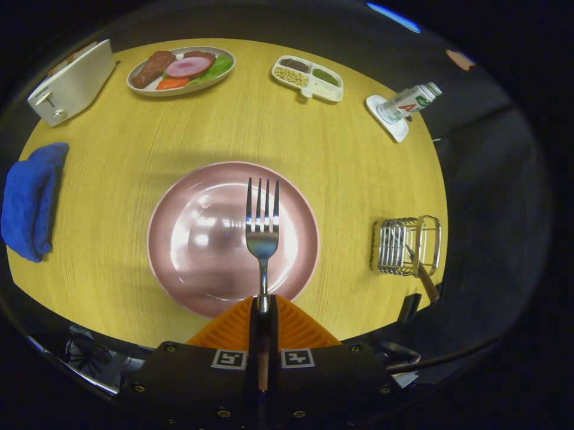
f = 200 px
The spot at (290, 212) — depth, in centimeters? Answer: around 24.7 centimeters
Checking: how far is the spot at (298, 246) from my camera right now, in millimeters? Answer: around 246 millimeters
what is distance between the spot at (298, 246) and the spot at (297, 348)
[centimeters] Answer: around 17.7 centimeters
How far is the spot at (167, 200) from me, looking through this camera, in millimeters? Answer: around 184 millimeters
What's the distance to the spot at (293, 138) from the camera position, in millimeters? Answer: around 289 millimeters
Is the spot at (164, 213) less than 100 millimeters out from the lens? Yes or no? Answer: no
